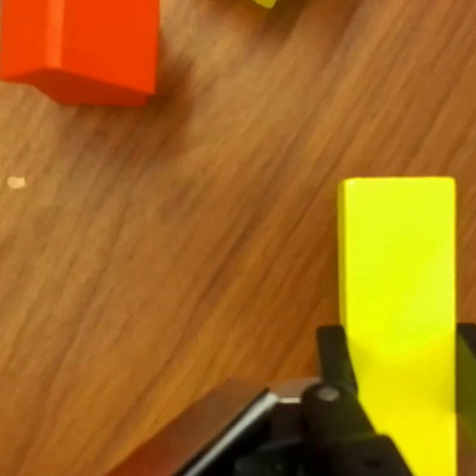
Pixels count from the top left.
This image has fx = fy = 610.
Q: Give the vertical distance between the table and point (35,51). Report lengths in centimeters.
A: 4.7 cm
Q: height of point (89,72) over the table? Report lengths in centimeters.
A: 4.4 cm
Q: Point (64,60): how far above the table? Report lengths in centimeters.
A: 4.8 cm
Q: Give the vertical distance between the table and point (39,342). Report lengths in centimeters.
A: 0.0 cm
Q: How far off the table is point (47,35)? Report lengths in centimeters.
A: 4.9 cm
